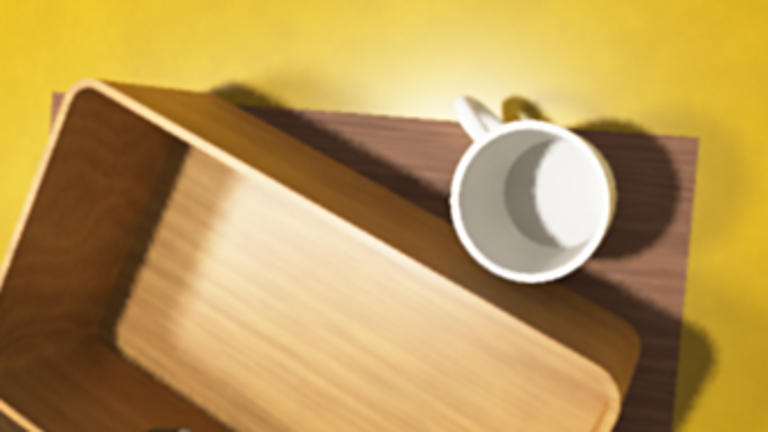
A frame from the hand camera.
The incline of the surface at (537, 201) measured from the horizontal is 0 deg.
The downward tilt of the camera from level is 66 deg.
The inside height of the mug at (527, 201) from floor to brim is 3.1 inches.
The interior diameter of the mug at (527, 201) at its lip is 3.0 inches.
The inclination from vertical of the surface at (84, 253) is 0 deg.
